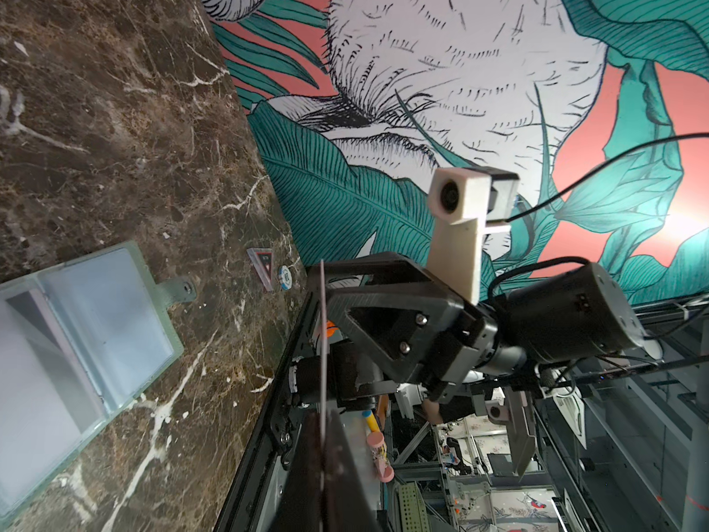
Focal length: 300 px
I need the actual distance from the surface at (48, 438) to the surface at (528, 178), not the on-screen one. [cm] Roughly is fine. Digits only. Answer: 73
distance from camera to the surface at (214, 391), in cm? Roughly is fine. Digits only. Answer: 30
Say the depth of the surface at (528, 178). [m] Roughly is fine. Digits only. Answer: 0.62
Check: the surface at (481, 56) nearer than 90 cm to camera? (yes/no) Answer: Yes.
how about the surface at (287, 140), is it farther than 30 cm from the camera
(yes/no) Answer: Yes.
